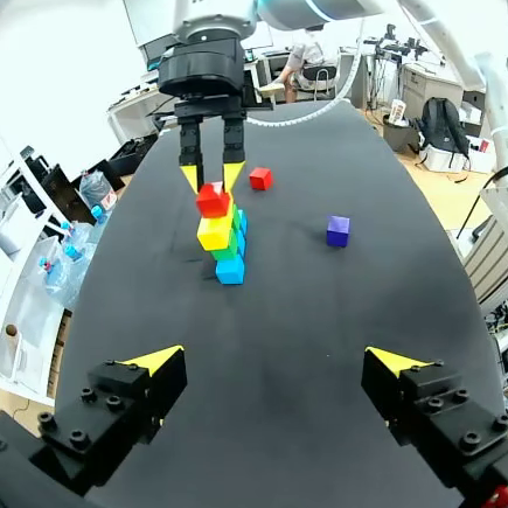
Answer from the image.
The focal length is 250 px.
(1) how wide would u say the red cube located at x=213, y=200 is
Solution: Around 3.8 centimeters.
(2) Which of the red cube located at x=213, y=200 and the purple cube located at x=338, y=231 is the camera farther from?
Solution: The purple cube.
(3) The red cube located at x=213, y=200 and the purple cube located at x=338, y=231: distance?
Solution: Around 17.2 centimeters.
